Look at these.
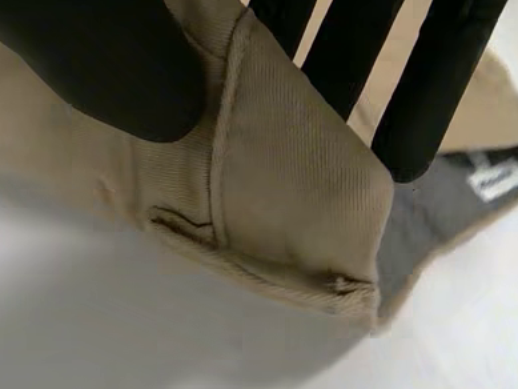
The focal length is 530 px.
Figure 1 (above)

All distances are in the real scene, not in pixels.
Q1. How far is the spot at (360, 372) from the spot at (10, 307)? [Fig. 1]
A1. About 12.5 cm

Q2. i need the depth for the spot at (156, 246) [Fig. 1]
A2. About 18.9 cm

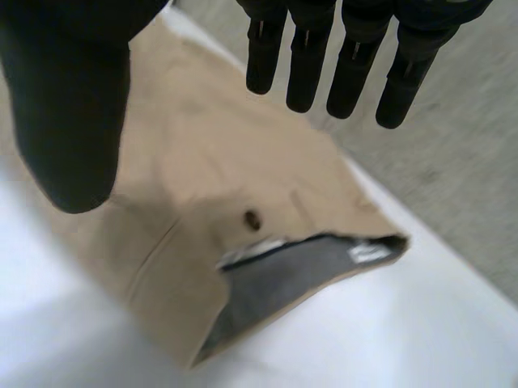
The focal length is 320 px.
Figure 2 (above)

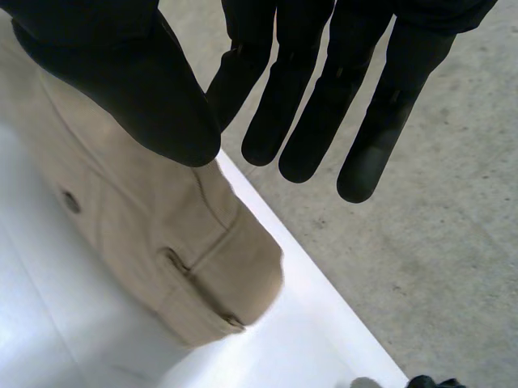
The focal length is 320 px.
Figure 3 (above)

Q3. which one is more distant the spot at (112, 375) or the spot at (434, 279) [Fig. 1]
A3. The spot at (434, 279)

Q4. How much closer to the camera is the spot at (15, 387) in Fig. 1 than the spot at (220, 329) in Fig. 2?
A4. 4.1 cm

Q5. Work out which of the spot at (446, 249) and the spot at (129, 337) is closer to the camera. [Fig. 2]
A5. The spot at (129, 337)

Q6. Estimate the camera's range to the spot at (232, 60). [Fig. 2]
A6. About 76.2 cm

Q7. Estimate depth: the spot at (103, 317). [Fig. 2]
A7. About 16.0 cm

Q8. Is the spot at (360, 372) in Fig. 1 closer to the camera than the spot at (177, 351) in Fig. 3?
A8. Yes

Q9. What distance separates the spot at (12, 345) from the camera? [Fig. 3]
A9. About 24.6 cm

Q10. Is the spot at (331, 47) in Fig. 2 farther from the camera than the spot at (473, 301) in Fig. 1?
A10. Yes

